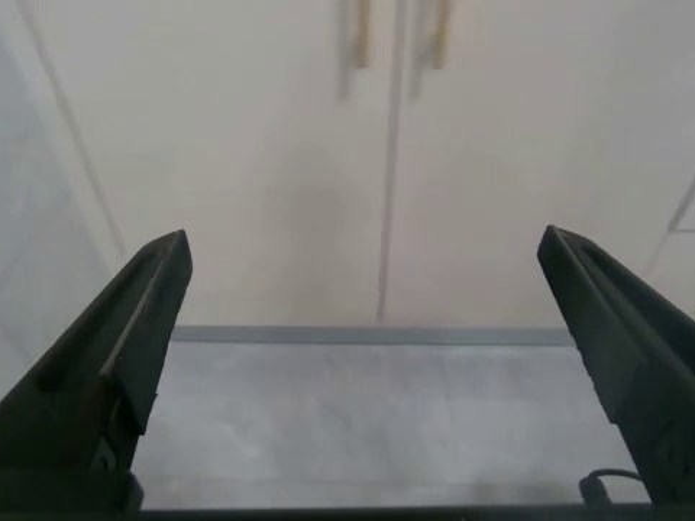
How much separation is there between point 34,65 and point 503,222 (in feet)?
2.026

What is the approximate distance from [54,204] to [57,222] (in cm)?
2.3

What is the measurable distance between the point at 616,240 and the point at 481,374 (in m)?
0.329

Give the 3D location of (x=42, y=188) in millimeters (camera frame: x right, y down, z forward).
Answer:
(-376, -89, 570)

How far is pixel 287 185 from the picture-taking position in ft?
2.073

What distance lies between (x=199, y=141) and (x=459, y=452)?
619 millimetres

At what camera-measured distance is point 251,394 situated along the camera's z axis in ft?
2.728

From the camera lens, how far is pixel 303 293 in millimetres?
759

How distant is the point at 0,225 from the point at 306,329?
50.7 centimetres

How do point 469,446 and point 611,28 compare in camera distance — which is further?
point 469,446

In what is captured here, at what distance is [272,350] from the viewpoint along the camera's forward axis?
897mm

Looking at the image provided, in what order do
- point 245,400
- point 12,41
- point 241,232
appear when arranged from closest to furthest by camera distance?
point 12,41
point 241,232
point 245,400

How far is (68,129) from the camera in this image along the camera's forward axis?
57.8 centimetres

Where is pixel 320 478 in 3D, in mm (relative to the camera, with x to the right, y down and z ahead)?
(-42, 340, 733)

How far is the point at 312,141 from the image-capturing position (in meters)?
0.592

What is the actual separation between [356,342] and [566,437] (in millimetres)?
394

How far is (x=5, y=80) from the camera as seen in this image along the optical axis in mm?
506

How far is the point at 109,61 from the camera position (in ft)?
1.743

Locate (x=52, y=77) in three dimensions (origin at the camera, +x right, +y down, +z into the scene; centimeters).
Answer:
(-33.9, -21.1, 53.3)

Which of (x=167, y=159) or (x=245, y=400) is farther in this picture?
(x=245, y=400)

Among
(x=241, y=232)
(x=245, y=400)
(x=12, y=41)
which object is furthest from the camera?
(x=245, y=400)

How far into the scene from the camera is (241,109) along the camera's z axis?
565 millimetres
